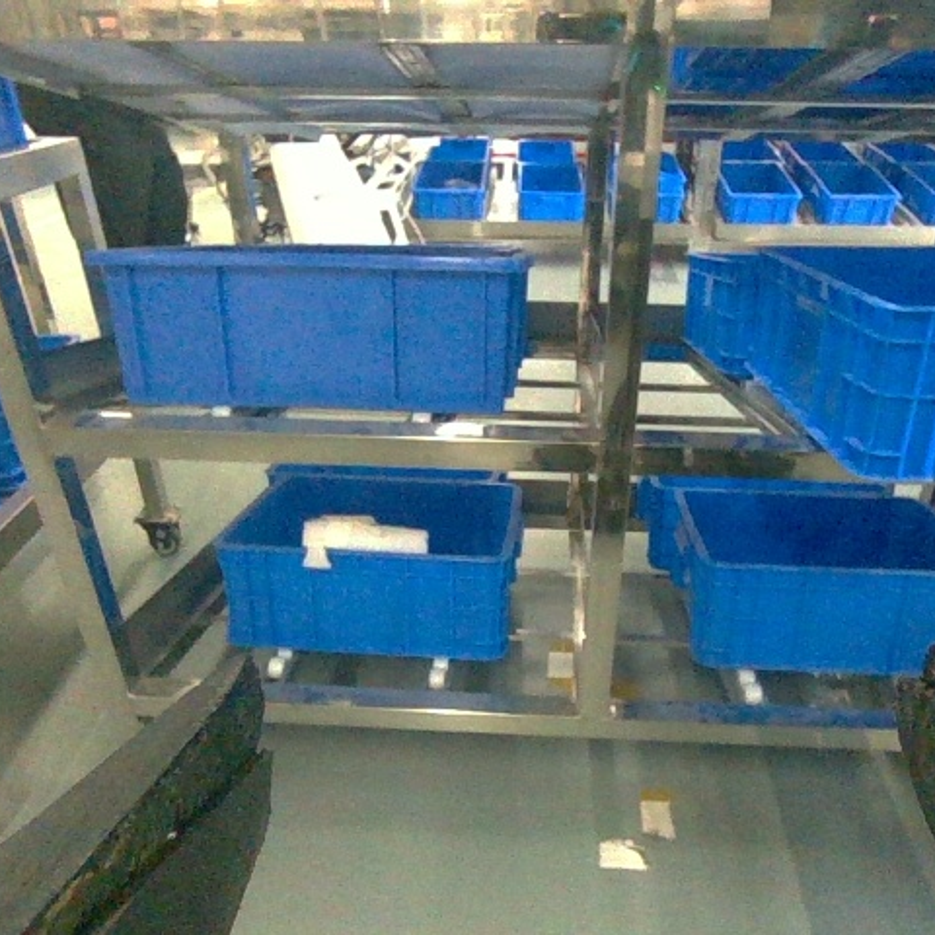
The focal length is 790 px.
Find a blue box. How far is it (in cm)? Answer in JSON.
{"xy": [433, 604], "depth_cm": 110.9}
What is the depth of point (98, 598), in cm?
99.1
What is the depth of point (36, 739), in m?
1.344
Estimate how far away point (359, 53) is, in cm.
75.3
